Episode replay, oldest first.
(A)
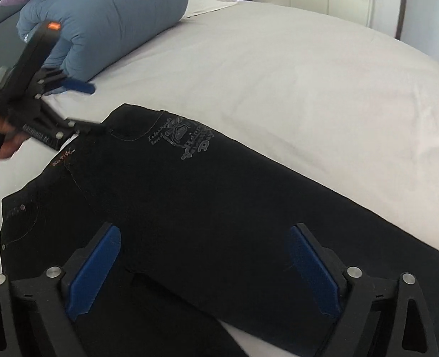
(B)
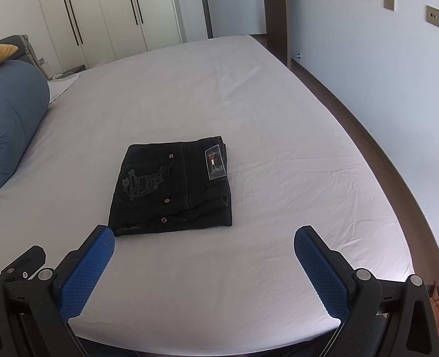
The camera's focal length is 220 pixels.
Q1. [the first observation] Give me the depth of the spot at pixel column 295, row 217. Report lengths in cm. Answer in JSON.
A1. {"result_cm": 21.9}

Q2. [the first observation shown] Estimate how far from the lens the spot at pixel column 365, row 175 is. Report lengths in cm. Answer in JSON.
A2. {"result_cm": 25.4}

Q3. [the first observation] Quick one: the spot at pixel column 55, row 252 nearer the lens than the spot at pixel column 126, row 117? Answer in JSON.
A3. {"result": true}

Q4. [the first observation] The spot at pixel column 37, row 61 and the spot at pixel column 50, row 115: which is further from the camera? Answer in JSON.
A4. {"result": "spot at pixel column 50, row 115"}

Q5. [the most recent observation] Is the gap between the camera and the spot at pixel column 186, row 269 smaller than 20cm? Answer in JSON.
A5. {"result": false}

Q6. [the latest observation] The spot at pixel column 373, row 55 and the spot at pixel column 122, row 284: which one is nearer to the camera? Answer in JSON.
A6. {"result": "spot at pixel column 122, row 284"}

